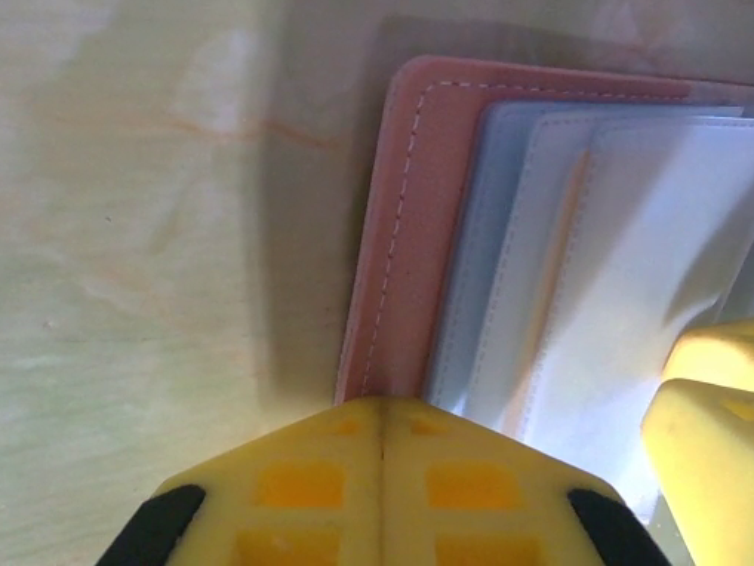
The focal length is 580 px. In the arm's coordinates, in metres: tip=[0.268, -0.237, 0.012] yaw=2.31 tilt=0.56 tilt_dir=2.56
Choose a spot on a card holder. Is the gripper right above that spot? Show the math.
Card holder: at (677, 194)
Going straight down, the gripper lands at: (382, 391)
Gap right in the picture ≈ 0.058 m
Gap up in the picture ≈ 0.026 m
Picture right, in the arm's axes = (cos(yaw), sin(yaw)) = (cos(2.31), sin(2.31)) = (-0.674, 0.739)
Picture up, in the arm's axes = (-sin(yaw), cos(yaw)) = (-0.739, -0.674)
Move = gap right * picture right + gap up * picture up = 0.058 * (-0.674, 0.739) + 0.026 * (-0.739, -0.674) = (-0.058, 0.025) m
Goal = tip + move = (0.268, -0.237) + (-0.058, 0.025) = (0.210, -0.212) m
Length of the move = sqrt((-0.058)^2 + 0.025^2) = 0.063 m
Lined up (within 0.02 m)? 0.063 >= 0.02, so no
